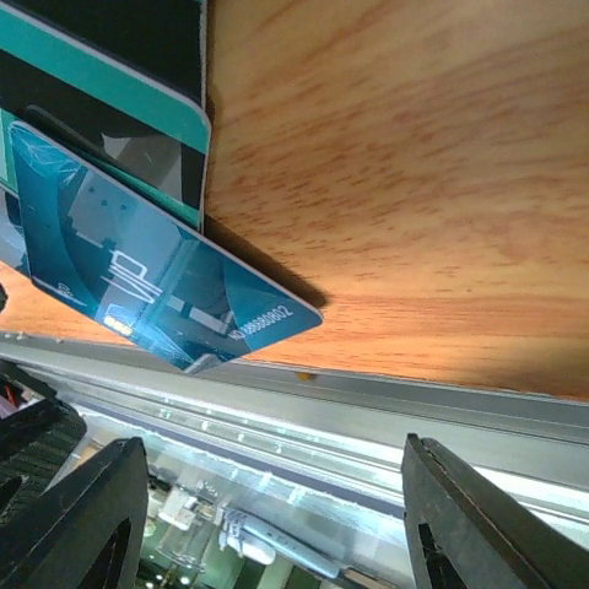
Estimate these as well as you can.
1. What distance is the blue credit card located at [107, 252] from the robot's fingertips? In inches, please.
roughly 2.0 inches
